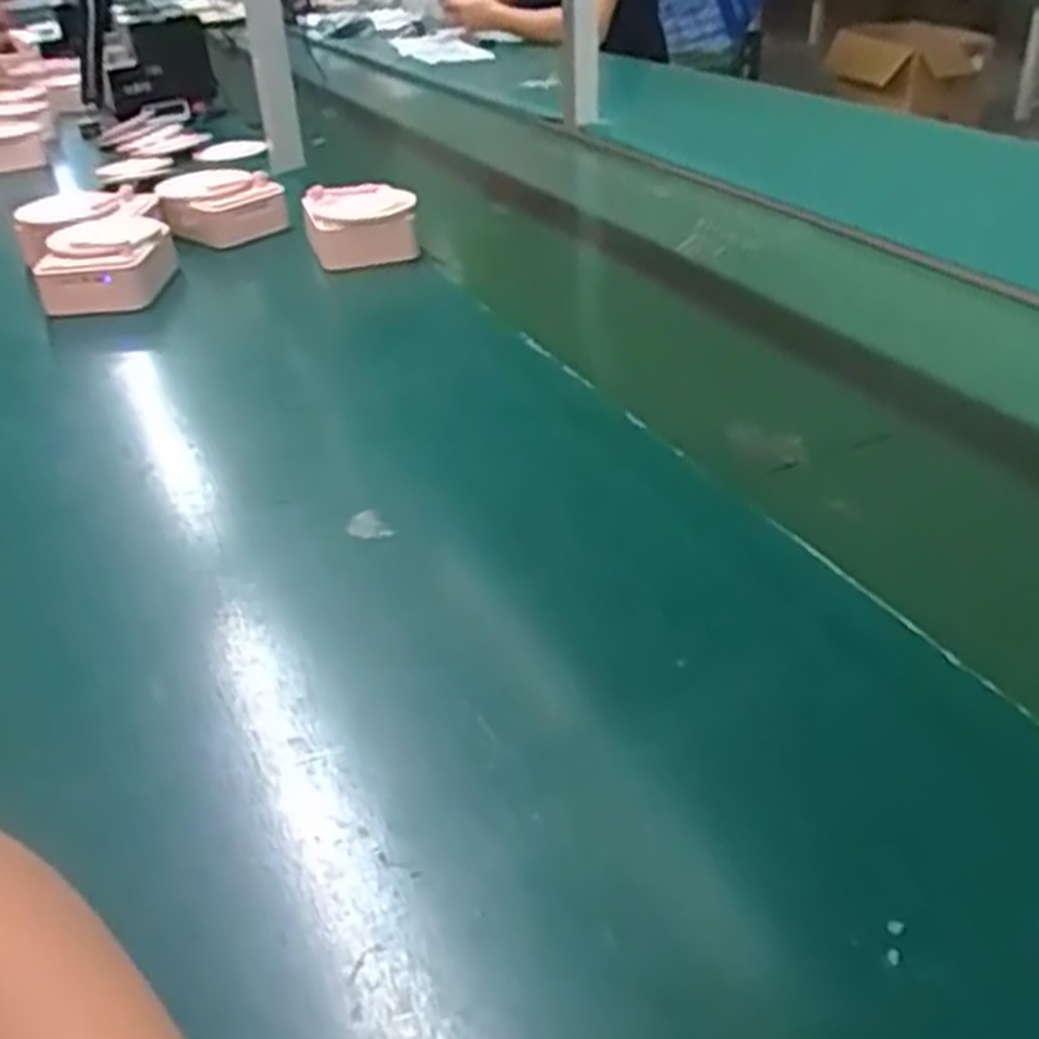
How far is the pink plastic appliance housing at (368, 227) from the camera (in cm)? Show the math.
Opposite edges: (305, 227), (415, 227)
True size ≈ 11.0 cm
Size in pixels = 415 - 305 = 110 px
Focal length ≈ 1000 px
Depth = focal length · true size / size in pixels = 1000 · 11.0 / 110 = 100.0 cm
